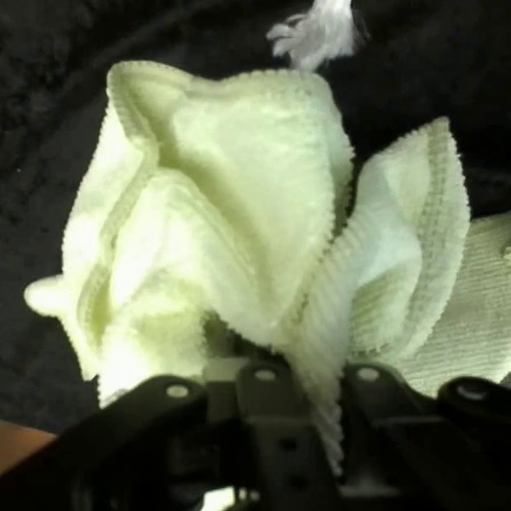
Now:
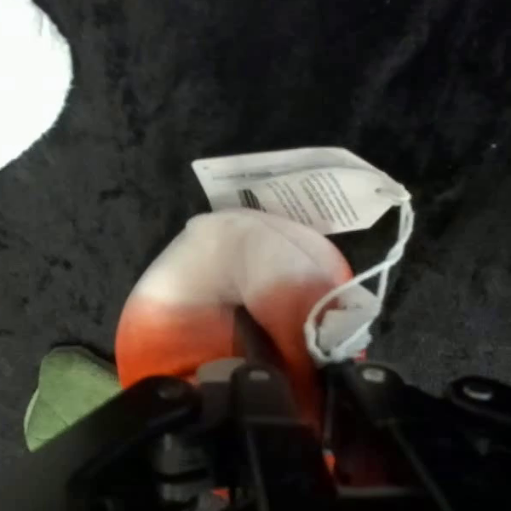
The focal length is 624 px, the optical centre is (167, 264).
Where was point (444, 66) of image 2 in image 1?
out of view
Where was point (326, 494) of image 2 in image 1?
on the gripper
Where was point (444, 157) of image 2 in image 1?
out of view
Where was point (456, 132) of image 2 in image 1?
out of view
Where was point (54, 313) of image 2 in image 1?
out of view
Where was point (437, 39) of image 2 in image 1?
out of view
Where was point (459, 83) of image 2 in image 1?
out of view
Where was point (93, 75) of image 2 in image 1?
out of view
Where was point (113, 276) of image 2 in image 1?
out of view
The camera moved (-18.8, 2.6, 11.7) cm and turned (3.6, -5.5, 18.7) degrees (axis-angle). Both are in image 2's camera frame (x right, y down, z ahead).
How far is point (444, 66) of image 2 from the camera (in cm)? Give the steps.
In image 1: out of view, so can't triangulate
Depth by eye ≈ 16.2 cm
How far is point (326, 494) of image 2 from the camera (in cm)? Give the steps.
In image 1: it moves with the camera, so can't triangulate
Depth by eye ≈ 8.7 cm
